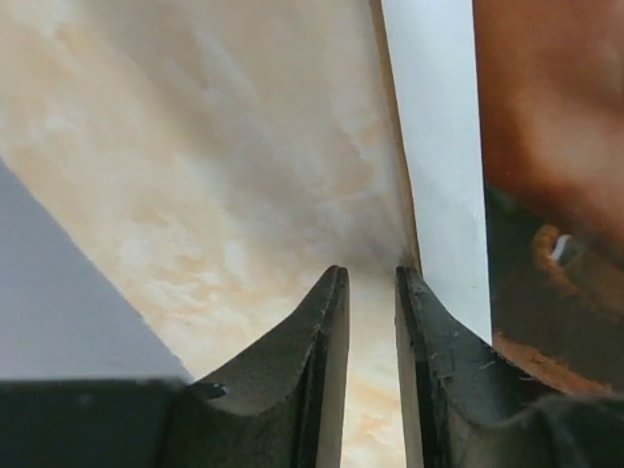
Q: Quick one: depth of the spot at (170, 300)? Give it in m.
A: Estimated at 0.197 m.
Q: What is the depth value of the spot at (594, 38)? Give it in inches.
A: Close to 3.7 in.
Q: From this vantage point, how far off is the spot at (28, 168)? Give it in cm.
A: Approximately 18.1 cm.
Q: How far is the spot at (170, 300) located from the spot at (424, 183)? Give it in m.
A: Around 0.104 m, point to point.
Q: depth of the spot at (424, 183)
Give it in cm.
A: Approximately 12.9 cm.
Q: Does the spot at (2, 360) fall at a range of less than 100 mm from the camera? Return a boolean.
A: False
